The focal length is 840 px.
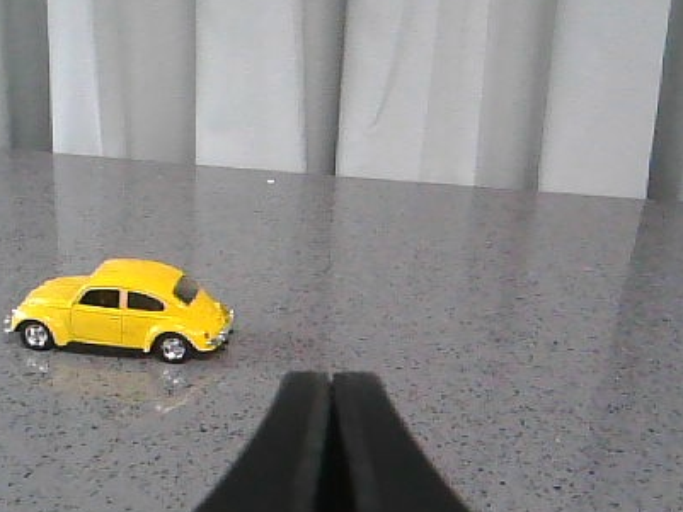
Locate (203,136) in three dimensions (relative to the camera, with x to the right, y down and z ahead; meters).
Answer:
(-0.128, -0.111, 0.774)

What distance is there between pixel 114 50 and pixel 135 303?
16.24 inches

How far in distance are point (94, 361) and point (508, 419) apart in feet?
0.66

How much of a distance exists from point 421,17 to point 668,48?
0.21 meters

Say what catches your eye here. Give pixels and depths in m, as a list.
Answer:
- yellow beetle (120, 312): 0.411 m

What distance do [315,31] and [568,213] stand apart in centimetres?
26.7

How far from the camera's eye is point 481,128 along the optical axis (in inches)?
29.00

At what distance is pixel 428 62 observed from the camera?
711mm

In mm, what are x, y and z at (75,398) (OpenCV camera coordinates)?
(-120, 64, 379)

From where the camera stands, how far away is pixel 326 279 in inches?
20.82

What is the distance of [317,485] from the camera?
8.6 centimetres

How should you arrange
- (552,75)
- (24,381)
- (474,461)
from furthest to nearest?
(552,75), (24,381), (474,461)

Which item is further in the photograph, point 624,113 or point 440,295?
point 624,113

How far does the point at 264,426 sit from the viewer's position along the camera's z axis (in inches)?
3.79

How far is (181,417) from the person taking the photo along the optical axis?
1.216 feet

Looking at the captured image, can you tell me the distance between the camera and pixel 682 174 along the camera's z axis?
0.75 m

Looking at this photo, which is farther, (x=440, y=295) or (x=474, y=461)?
(x=440, y=295)

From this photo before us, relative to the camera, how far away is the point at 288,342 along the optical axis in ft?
1.47
